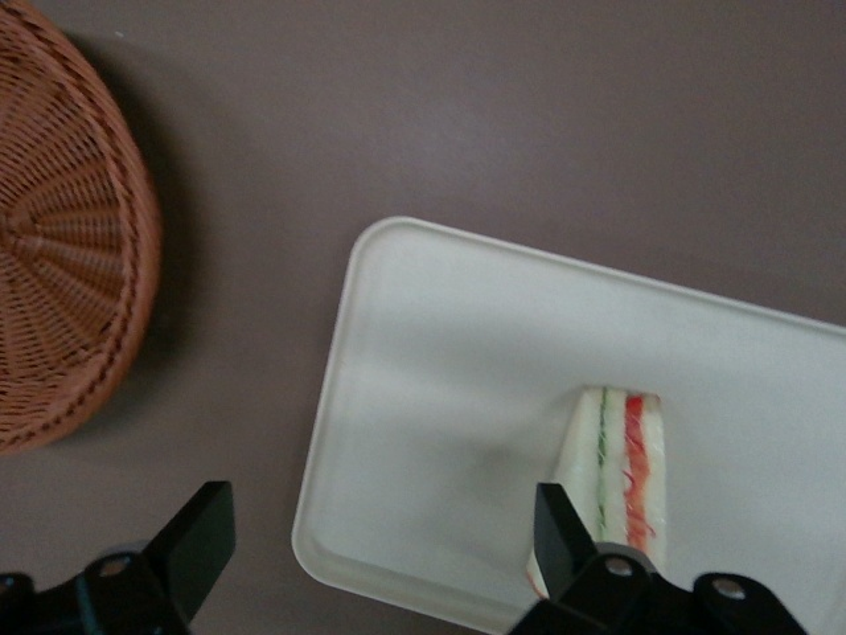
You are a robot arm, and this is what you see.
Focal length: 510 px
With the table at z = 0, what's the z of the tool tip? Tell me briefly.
The tips are 17.9 cm up.
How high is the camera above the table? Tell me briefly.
The camera is at 32.8 cm.
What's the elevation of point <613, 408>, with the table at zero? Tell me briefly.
Its height is 1.7 cm.
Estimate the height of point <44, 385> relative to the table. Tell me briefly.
Its height is 2.0 cm.
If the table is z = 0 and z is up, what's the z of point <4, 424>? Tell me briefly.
It's 4.3 cm up.
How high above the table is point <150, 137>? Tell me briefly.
It's 0.0 cm up.
